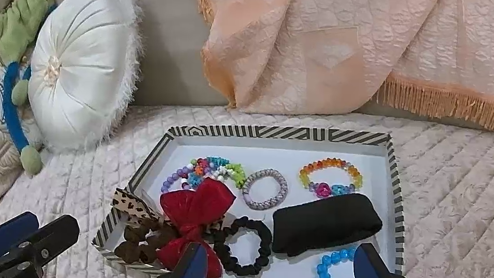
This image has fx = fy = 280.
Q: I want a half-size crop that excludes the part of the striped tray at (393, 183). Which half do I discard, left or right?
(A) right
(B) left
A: A
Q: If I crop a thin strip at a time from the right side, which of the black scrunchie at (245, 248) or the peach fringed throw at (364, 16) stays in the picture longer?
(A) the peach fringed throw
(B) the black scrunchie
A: B
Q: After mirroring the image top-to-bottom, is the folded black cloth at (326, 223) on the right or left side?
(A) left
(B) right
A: B
